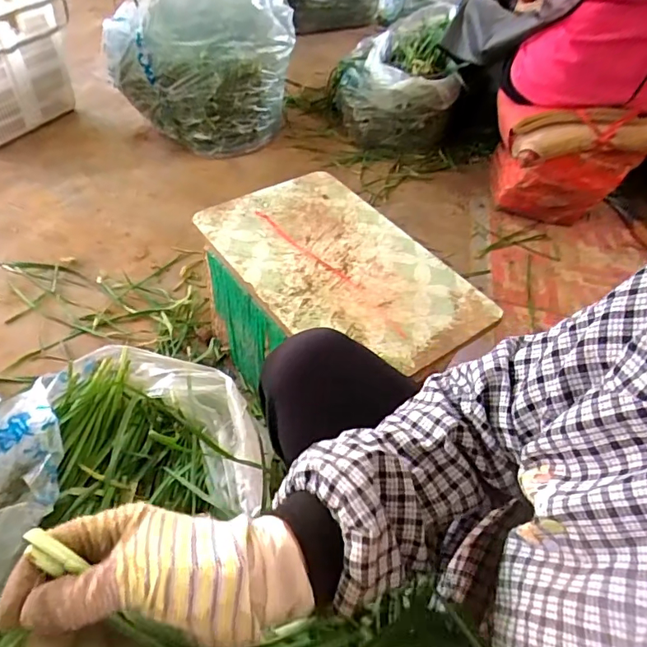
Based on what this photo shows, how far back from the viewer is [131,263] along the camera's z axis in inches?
49.89

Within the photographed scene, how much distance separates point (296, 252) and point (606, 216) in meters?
1.124

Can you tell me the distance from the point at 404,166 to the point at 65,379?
53.19 inches

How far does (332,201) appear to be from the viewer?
0.950m

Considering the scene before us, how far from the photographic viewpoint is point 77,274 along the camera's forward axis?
1215 mm

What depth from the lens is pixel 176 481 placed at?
65.4cm

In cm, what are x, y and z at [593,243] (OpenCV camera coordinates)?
(79.3, -23.5, 142.8)

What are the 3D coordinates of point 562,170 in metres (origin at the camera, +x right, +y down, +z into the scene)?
(0.670, -0.428, 1.365)

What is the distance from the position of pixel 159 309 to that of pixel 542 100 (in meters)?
1.145

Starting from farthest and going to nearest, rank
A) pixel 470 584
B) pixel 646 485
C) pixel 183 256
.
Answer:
pixel 183 256
pixel 470 584
pixel 646 485

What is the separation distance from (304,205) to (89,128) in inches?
60.67

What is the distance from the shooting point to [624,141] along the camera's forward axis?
1237 mm

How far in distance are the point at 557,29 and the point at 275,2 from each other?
962 millimetres

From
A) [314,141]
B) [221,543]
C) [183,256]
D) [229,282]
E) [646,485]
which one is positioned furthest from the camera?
[314,141]

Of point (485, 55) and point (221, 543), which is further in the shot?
point (485, 55)

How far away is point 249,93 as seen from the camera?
5.476 feet

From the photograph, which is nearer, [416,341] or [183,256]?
[416,341]

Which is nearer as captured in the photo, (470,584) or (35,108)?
(470,584)

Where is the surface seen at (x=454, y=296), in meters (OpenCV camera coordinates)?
(0.209, -0.043, 0.776)

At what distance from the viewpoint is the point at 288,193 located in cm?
95.4

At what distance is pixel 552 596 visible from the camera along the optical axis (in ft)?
0.830

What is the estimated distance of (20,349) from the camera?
1.047 metres

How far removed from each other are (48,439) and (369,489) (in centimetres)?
50.0
